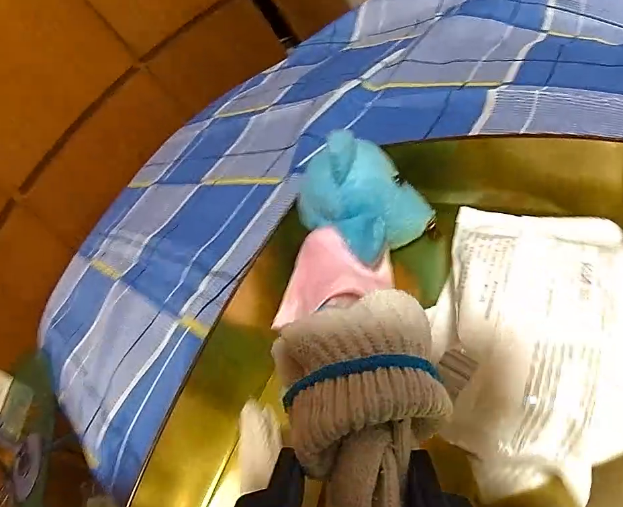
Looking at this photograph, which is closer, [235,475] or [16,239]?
[235,475]

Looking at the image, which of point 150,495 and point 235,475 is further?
point 235,475

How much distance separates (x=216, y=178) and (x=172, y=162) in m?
0.209

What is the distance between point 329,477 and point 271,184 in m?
0.327

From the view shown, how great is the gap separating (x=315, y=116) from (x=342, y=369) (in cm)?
35.1

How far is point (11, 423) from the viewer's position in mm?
465

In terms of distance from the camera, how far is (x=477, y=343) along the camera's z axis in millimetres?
136

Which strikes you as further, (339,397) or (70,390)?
(70,390)

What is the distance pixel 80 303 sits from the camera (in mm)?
508

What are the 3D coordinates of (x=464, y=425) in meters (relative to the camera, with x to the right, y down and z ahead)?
(0.052, 0.057, 0.124)

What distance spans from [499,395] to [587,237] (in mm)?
84

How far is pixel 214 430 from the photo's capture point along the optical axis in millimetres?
207

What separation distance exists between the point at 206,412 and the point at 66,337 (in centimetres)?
38.1

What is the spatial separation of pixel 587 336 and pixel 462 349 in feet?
0.155

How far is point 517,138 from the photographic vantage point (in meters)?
0.190

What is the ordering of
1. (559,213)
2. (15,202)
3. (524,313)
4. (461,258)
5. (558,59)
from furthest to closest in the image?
(15,202), (558,59), (559,213), (461,258), (524,313)

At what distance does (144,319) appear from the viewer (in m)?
0.370

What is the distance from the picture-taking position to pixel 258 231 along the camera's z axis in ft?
1.158

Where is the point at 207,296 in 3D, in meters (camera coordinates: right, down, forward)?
(-0.086, 0.033, 0.332)

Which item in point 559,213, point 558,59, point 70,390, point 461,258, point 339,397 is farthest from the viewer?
point 70,390

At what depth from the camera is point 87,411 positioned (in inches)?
13.27

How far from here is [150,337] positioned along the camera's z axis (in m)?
0.343

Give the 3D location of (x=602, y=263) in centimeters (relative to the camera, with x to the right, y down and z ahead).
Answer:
(11.6, -0.3, 13.8)
